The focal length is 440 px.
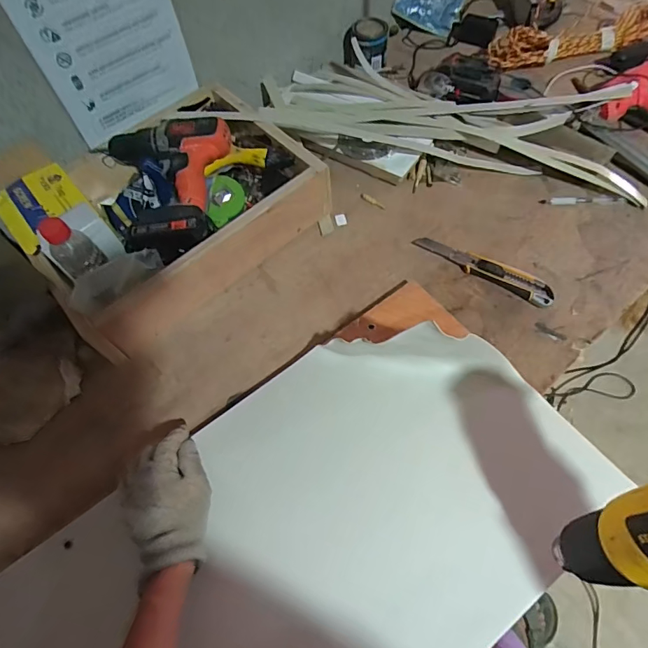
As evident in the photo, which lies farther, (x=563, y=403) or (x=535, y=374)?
(x=563, y=403)

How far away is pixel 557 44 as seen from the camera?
80.1 cm

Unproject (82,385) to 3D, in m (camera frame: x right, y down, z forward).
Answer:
(-0.331, 0.084, 0.601)

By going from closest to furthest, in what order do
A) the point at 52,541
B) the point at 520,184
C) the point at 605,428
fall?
the point at 52,541 < the point at 520,184 < the point at 605,428

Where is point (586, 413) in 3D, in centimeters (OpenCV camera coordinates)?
(79.2, 27.2, 132.4)

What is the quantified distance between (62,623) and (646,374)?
149.7cm

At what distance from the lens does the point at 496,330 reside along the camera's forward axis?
1.984ft

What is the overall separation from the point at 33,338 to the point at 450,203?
0.65 metres

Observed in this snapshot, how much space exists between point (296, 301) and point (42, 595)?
45.3 cm

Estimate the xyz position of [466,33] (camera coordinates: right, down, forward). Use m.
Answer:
(0.287, -0.586, 0.883)

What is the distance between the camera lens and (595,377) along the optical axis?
1.32 meters

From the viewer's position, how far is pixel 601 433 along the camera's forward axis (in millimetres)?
1319

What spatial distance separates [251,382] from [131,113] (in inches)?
17.88

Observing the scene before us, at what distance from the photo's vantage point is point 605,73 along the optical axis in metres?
0.80

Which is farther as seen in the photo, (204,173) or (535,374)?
(204,173)

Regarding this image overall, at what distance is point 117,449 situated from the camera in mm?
560

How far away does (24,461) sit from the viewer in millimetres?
561

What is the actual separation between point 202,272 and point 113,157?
10.14 inches

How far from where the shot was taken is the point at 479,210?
697 mm

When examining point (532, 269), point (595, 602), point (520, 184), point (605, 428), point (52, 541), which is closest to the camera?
point (52, 541)

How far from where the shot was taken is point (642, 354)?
130.9 cm

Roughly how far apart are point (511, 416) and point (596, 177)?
442 millimetres
